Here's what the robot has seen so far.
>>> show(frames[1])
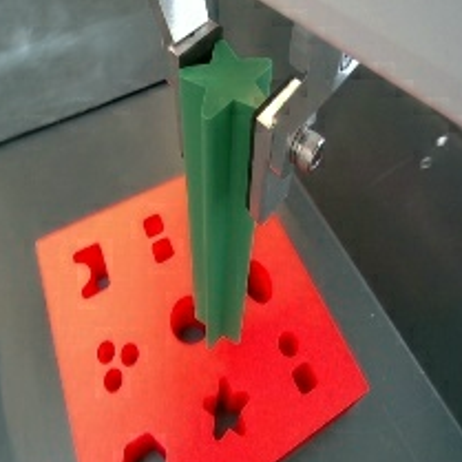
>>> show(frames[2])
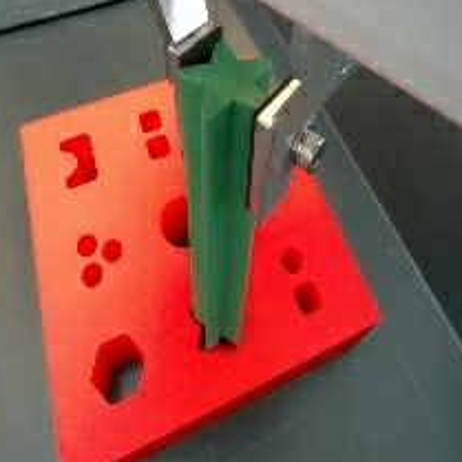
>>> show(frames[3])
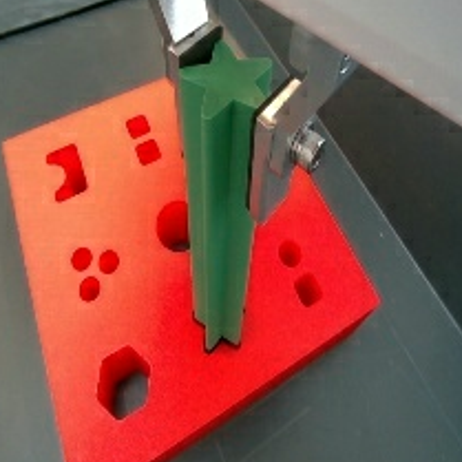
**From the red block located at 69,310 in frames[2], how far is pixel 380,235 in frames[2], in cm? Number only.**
28.7

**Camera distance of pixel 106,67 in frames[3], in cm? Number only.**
40.2

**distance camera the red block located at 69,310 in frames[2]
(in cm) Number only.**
23.7

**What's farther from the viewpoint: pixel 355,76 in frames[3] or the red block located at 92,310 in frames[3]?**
pixel 355,76 in frames[3]

